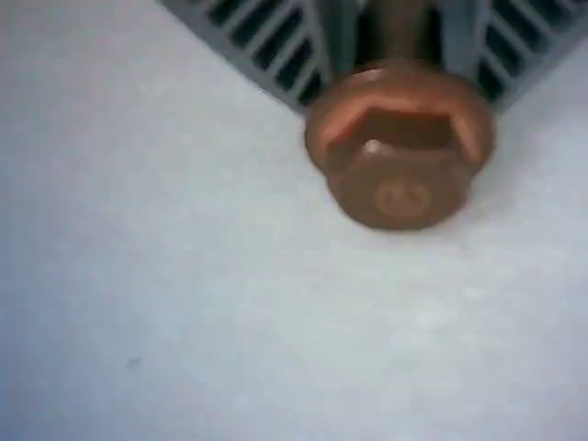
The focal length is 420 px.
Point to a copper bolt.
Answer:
(400, 152)

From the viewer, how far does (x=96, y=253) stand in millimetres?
125

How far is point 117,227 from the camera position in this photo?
12.2 cm
